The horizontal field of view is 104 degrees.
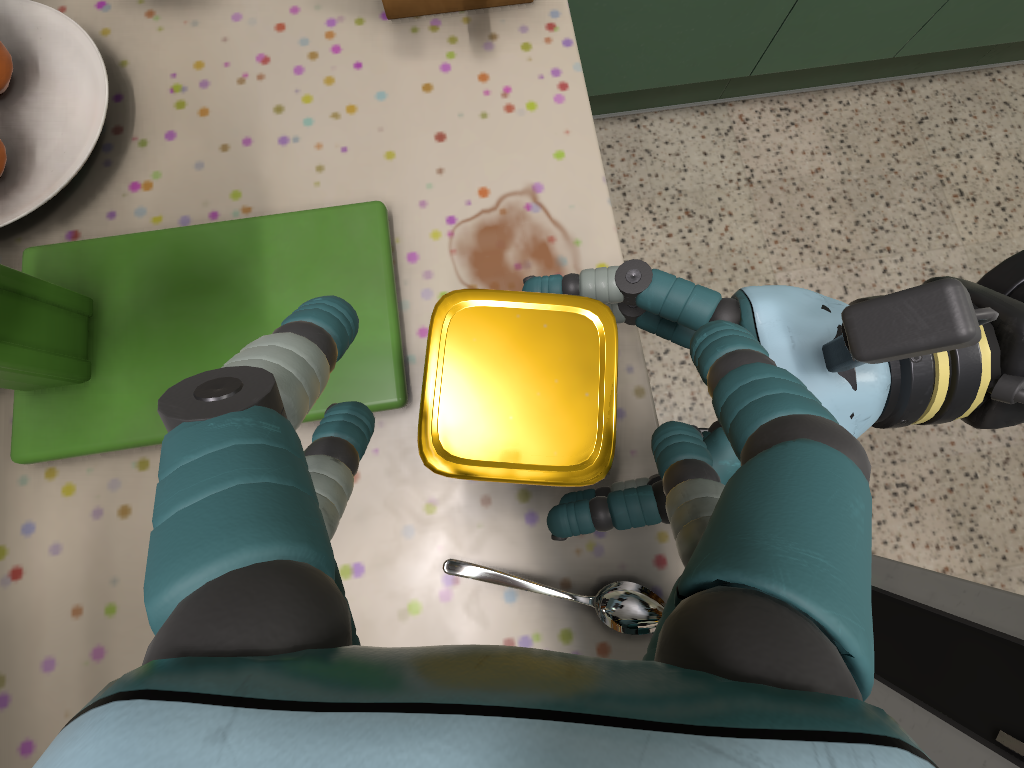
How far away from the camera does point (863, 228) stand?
123.9 centimetres

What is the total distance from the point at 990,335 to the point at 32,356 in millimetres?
459

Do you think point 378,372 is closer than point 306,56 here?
Yes

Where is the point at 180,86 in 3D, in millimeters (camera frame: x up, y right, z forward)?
(231, -258, 314)

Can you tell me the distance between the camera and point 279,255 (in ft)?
0.903

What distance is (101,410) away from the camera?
0.256 meters

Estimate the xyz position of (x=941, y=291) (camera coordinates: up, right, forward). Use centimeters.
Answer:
(2.4, 11.3, 10.6)

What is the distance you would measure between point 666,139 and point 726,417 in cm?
150.5

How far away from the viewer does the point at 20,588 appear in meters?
0.251

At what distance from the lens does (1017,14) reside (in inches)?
42.87

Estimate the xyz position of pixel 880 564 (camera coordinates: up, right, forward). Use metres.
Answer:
(-0.268, 0.546, 0.599)

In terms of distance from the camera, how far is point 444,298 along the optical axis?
0.163 meters

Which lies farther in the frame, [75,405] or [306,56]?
[306,56]

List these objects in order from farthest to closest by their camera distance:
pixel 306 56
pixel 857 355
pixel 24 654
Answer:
pixel 306 56
pixel 24 654
pixel 857 355

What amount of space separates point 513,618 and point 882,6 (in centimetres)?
161.6

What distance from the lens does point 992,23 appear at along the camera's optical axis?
43.49 inches

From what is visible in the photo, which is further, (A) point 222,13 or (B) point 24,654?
(A) point 222,13

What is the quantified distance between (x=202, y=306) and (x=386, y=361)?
0.130m

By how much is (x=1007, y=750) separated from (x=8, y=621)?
0.807 metres

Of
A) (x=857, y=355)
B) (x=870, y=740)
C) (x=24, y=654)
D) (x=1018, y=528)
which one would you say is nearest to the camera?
(x=870, y=740)

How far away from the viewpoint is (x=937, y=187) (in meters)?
1.265

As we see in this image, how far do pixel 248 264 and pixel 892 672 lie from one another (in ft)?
2.667

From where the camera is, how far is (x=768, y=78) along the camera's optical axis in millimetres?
1251
